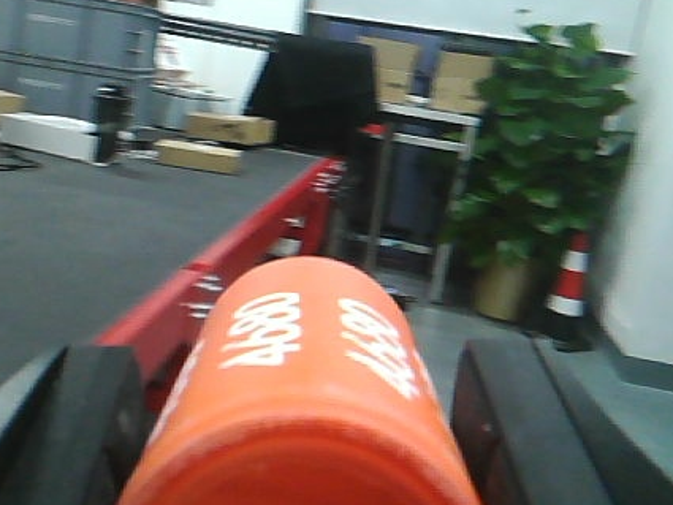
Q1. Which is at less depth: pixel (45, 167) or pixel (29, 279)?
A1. Pixel (29, 279)

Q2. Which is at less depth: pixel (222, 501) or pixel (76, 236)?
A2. Pixel (222, 501)

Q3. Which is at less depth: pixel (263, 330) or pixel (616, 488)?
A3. Pixel (616, 488)

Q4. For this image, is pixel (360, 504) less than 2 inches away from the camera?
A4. Nope

